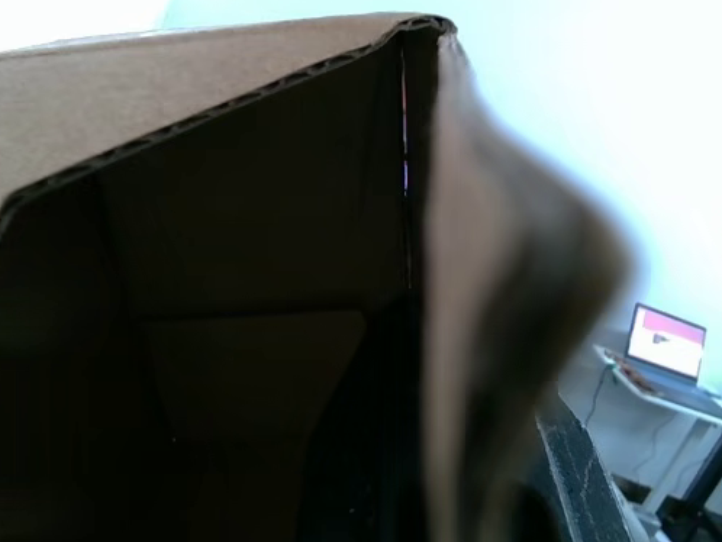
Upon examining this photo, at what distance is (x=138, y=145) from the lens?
0.052 m

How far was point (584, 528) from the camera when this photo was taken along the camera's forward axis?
0.193 feet

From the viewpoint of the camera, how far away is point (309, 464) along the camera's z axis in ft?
0.209

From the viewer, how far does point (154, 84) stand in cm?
5.7

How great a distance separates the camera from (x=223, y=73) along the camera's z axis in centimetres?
5.8

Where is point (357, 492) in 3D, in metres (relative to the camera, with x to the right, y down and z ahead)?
(0.000, 0.023, 0.060)

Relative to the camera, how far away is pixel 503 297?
0.244 ft

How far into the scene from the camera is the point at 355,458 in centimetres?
6.4

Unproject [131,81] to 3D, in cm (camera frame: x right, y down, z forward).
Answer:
(-2.3, -1.9, 5.8)

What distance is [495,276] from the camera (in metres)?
0.077

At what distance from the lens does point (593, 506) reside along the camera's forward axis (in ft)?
0.200
